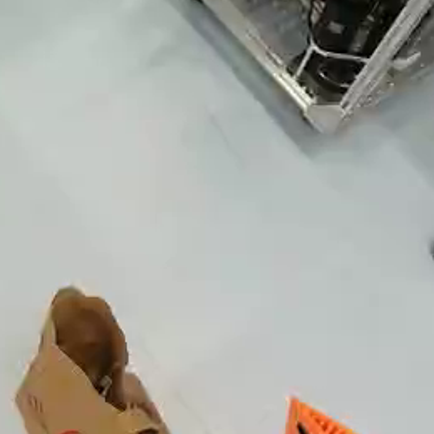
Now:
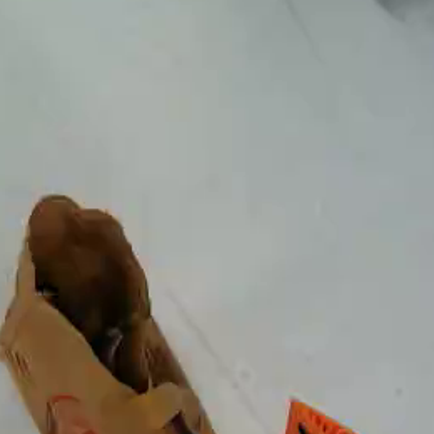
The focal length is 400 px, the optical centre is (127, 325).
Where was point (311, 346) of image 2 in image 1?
[269, 403]
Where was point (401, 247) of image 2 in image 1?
[334, 322]
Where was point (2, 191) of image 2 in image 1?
[21, 283]
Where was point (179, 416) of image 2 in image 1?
[152, 431]
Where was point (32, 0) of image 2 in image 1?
[48, 151]
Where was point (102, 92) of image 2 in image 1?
[99, 213]
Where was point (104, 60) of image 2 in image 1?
[100, 191]
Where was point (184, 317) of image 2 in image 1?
[165, 381]
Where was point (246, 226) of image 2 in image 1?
[210, 308]
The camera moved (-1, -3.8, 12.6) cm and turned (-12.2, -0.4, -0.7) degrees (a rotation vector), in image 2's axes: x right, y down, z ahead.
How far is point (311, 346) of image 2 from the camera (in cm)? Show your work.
In image 1: (269, 403)
Lens distortion: small
Without the rotation = (269, 403) rotated by (12.2, 0.4, 0.7) degrees = (269, 319)
Shift in x = 269 - 311 = -42 px
Pixels from centre = 269 - 127 = 142 px
Depth = (focal length · move right - pixels from centre · move ahead) / shift = (400 · (-1) - 142 · 12.6) / (-42) = (-400 - 1789.2) / (-42) = -2189.2 / (-42) = 52.1 cm
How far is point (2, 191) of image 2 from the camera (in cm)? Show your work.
In image 1: (21, 283)
Lens distortion: small
Without the rotation = (21, 283) rotated by (12.2, 0.4, 0.7) degrees = (20, 192)
Shift in x = 20 - 2 = 18 px
Pixels from centre = 20 - 127 = -107 px
Depth = (focal length · move right - pixels from centre · move ahead) / shift = (400 · (-1) - (-107) · 12.6) / 18 = (-400 - (-1348.2)) / 18 = 948.2 / 18 = 52.7 cm
